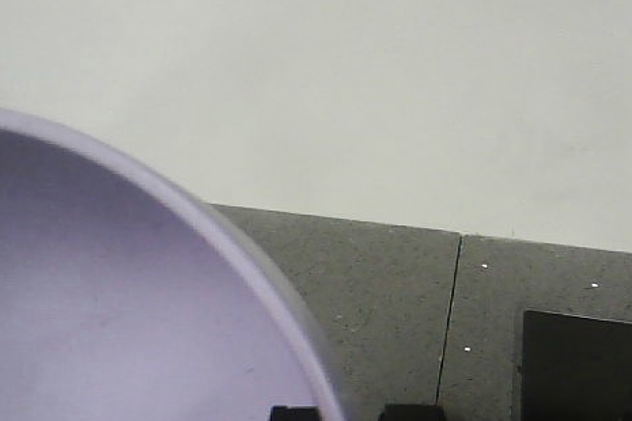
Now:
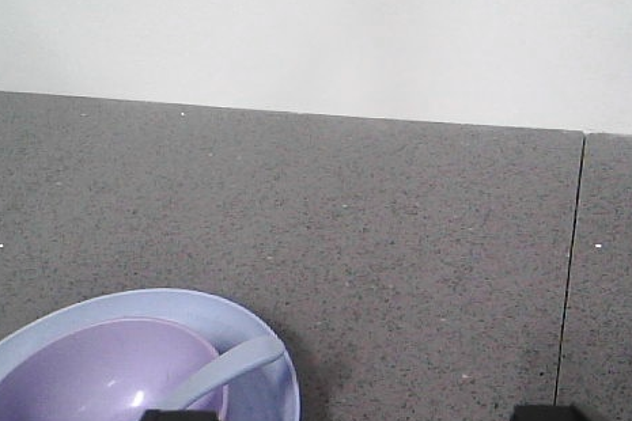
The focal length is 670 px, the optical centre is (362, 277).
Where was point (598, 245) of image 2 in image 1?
[467, 348]
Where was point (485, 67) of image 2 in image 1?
[371, 172]
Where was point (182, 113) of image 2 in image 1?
hidden
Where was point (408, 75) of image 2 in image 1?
[299, 174]
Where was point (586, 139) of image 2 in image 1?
[462, 240]
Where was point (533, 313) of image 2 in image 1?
hidden
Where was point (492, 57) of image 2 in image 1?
[377, 164]
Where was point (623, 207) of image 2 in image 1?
[491, 310]
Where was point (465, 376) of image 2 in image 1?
out of view
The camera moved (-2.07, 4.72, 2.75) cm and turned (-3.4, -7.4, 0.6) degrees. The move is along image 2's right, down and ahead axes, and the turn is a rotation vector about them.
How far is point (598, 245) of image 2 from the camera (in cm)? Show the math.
In image 1: (467, 348)
Lens distortion: small
With the camera's turn undone = (467, 348) rotated by (3.4, 7.4, -0.6) degrees = (558, 308)
Parallax in y = 308 − 245 = 63 px
Pixels from centre = 308 − 277 = 31 px
Depth = (focal length × move down − pixels from centre × move ahead) ÷ parallax = (670 × 4.72 − 31 × 2.75) ÷ 63 = (3162.4 − 85.25) ÷ 63 = 3077.15 ÷ 63 = 48.8 cm
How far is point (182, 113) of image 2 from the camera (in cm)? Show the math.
In image 1: hidden, so can't triangulate
Estimated depth ≈ 70.2 cm
